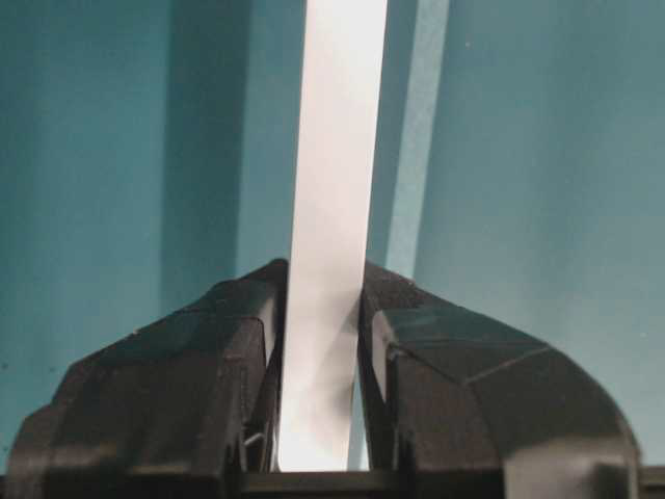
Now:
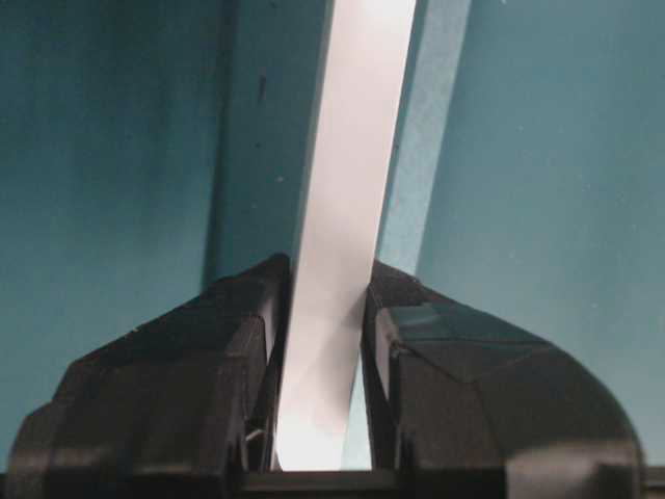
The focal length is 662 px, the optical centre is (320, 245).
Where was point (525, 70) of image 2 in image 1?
[483, 84]
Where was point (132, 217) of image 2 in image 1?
[222, 205]
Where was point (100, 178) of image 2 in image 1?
[199, 180]
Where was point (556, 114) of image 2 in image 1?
[508, 112]
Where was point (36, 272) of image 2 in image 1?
[160, 247]
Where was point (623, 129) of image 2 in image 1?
[557, 119]
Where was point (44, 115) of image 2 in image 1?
[160, 141]
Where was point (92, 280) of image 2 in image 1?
[198, 250]
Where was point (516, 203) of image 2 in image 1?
[486, 176]
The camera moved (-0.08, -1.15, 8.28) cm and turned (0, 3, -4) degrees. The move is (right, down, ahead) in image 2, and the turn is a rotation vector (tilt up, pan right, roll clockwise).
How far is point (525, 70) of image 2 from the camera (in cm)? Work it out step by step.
Same point in image 1: (483, 84)
Lens distortion: small
Without the rotation = (483, 84) rotated by (0, -3, 4) degrees = (457, 96)
Disparity in x = 457 - 525 = -68 px
Pixels from centre = 457 - 320 = 137 px
Depth = (focal length * move right - pixels from centre * move ahead) / disparity = (662 * (-0.08) - 137 * 8.28) / (-68) = (-52.96 - 1134.36) / (-68) = -1187.32 / (-68) = 17.5 cm
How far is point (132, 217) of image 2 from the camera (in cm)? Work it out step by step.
Same point in image 1: (222, 205)
Lens distortion: small
Without the rotation = (222, 205) rotated by (0, -3, 4) degrees = (189, 197)
Disparity in x = 189 - 132 = 57 px
Pixels from centre = 189 - 320 = -131 px
Depth = (focal length * move right - pixels from centre * move ahead) / disparity = (662 * (-0.08) - (-131) * 8.28) / 57 = (-52.96 - (-1084.68)) / 57 = 1031.72 / 57 = 18.1 cm
